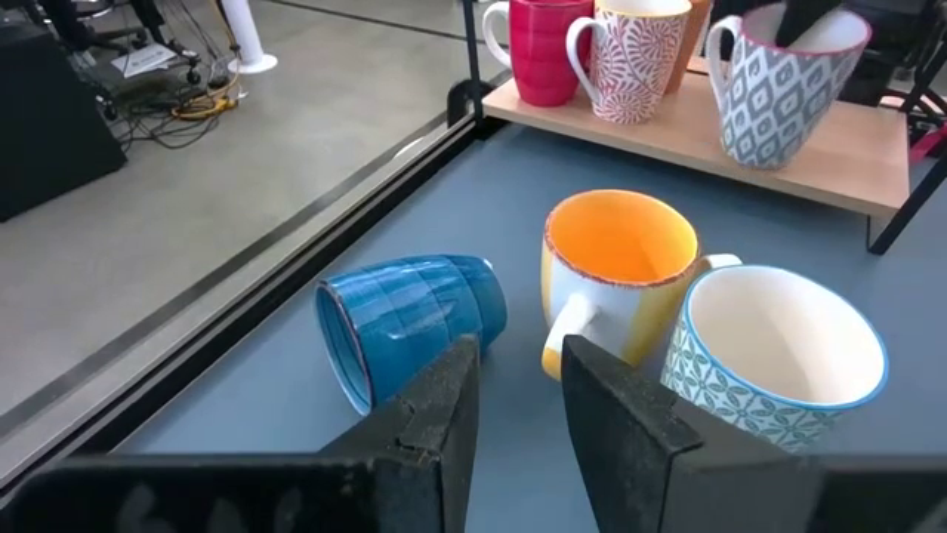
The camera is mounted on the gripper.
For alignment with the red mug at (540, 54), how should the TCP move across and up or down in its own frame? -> 5.1 cm right / 9.7 cm up
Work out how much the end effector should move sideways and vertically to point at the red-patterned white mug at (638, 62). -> 13.5 cm right / 8.6 cm up
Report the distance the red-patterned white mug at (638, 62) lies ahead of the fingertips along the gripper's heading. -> Approx. 37.7 cm
